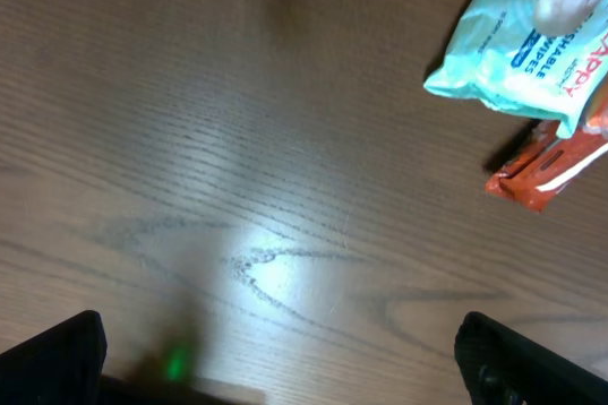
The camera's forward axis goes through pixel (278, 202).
### Assuming camera axes x forward, y left, z up, what's the position vector of the teal pack with respect to the gripper fingertips, in centimeters?
(8.9, -12.8, 9.9)

### What is the position of the white strip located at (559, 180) relative to the gripper's fingertip point, as x, y, z in centimeters with camera axes x forward, y left, z up?
(12.6, -17.1, 4.7)

